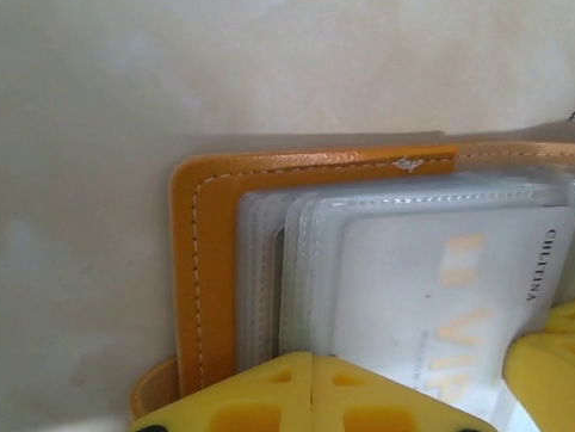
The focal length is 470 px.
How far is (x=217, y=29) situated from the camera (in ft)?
0.243

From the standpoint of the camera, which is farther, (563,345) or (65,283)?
(563,345)

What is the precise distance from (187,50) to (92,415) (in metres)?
0.071

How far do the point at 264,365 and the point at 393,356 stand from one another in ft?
0.099

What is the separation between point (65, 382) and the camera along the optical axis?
0.088 metres

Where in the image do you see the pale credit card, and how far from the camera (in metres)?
(436, 275), 0.093 metres

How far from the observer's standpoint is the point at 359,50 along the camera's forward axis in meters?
0.084

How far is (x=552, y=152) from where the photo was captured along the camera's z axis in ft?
0.338

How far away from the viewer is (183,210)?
0.257 feet

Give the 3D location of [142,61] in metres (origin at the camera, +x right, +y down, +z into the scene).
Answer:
(-0.022, -0.024, 0.072)

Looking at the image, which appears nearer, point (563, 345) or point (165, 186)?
point (165, 186)

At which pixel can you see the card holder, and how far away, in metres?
(199,263), 0.082 metres

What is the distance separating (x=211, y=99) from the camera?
78 mm

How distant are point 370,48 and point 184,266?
0.051 metres

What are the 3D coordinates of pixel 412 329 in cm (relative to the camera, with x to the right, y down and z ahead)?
(2.6, 2.4, 9.7)

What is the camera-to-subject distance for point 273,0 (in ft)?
0.247

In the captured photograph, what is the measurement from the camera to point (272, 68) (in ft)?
0.260

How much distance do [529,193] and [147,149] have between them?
7.4cm
